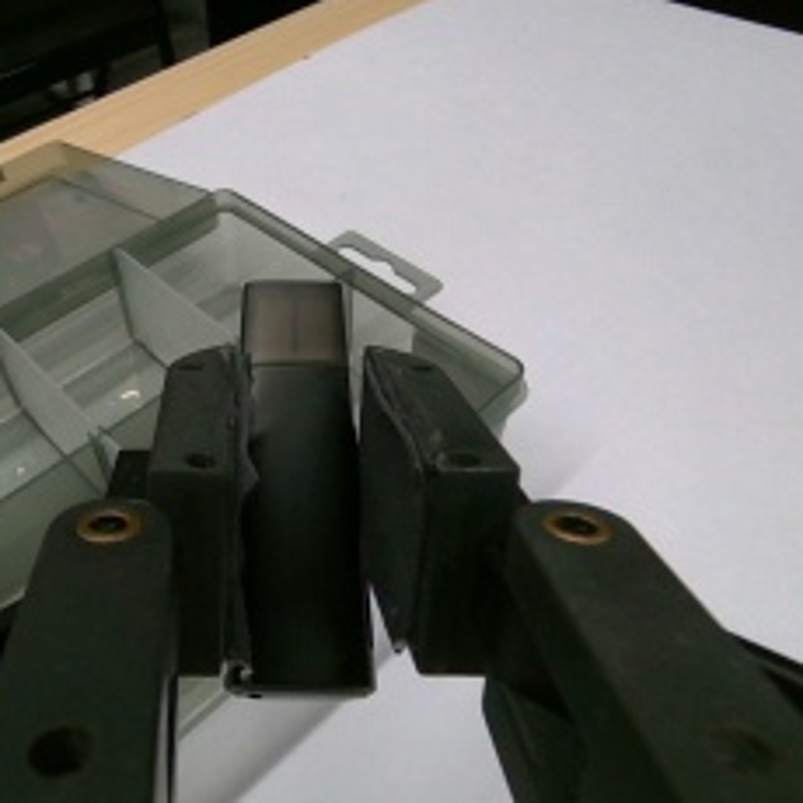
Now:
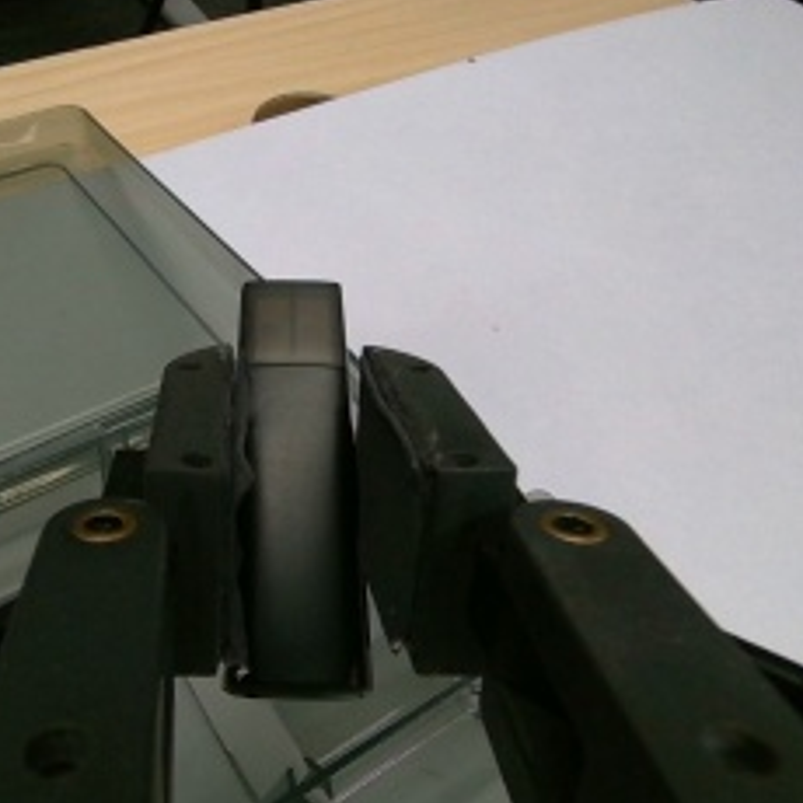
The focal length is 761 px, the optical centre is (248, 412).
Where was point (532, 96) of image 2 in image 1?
[353, 71]
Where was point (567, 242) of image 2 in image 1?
[385, 146]
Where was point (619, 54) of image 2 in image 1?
[412, 33]
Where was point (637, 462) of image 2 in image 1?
[439, 245]
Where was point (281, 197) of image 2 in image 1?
[196, 163]
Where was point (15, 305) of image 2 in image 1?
[46, 248]
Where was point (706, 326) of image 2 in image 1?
[480, 169]
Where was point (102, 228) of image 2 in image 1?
[88, 200]
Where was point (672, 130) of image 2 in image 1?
[451, 69]
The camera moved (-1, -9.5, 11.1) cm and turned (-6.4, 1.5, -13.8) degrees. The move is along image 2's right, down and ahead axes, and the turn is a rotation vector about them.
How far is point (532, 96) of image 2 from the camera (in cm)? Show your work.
Same point in image 1: (353, 71)
Lens distortion: small
Corrected for the turn = (353, 71) rotated by (6.4, -1.5, 13.8) degrees = (431, 1)
Shift in x = 431 - 532 = -101 px
Pixels from centre = 431 - 248 = 183 px
Depth = (focal length · move right - pixels from centre · move ahead) / shift = (761 · (-1) - 183 · 11.1) / (-101) = (-761 - 2031.3) / (-101) = -2792.3 / (-101) = 27.6 cm
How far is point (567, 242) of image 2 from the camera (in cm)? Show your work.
Same point in image 1: (385, 146)
Lens distortion: small
Corrected for the turn = (385, 146) rotated by (6.4, -1.5, 13.8) degrees = (442, 89)
Shift in y = 89 - 242 = -153 px
Pixels from centre = 89 - 412 = -323 px
Depth = (focal length · move down - pixels from centre · move ahead) / shift = (761 · (-9.5) - (-323) · 11.1) / (-153) = (-7229.5 - (-3585.3)) / (-153) = -3644.2 / (-153) = 23.8 cm
